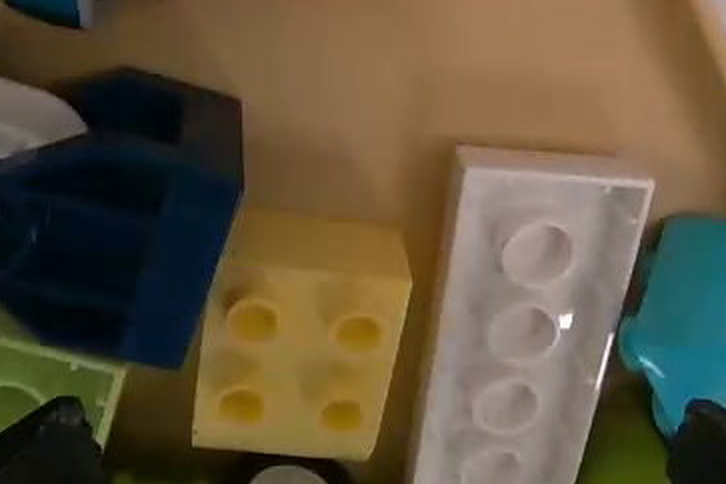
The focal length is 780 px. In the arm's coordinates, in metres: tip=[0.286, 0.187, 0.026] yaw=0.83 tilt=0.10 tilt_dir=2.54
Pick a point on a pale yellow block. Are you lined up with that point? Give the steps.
Pale yellow block: pixel (301, 335)
Where the gripper would land: (383, 296)
Offset right in the image ≈ -0.014 m
Offset up in the image ≈ -0.006 m
Image right, in the arm's axes = (cos(yaw), sin(yaw)) = (cos(0.83), sin(0.83)) = (0.675, 0.738)
Image up, in the arm's axes = (-sin(yaw), cos(yaw)) = (-0.738, 0.675)
Move = offset right × image right + offset up × image up = -0.014 × (0.675, 0.738) + (-0.006) × (-0.738, 0.675) = (-0.005, -0.014) m
New position = tip + move = (0.286, 0.187) + (-0.005, -0.014) = (0.281, 0.173) m
Distance to move = √((-0.005)² + (-0.014)²) = 0.015 m
Lined up (within 0.02 m)? 0.015 < 0.02, so yes
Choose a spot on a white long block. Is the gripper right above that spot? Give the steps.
White long block: pixel (521, 365)
Where the gripper would land: (383, 296)
Offset right in the image ≈ 0.025 m
Offset up in the image ≈ -0.020 m
Image right, in the arm's axes = (cos(yaw), sin(yaw)) = (cos(0.83), sin(0.83)) = (0.675, 0.738)
Image up, in the arm's axes = (-sin(yaw), cos(yaw)) = (-0.738, 0.675)
Move = offset right × image right + offset up × image up = 0.025 × (0.675, 0.738) + (-0.020) × (-0.738, 0.675) = (0.032, 0.005) m
New position = tip + move = (0.286, 0.187) + (0.032, 0.005) = (0.318, 0.192) m
Distance to move = √(0.032² + 0.005²) = 0.032 m
Lined up (within 0.02 m)? 0.032 ≥ 0.02, so no
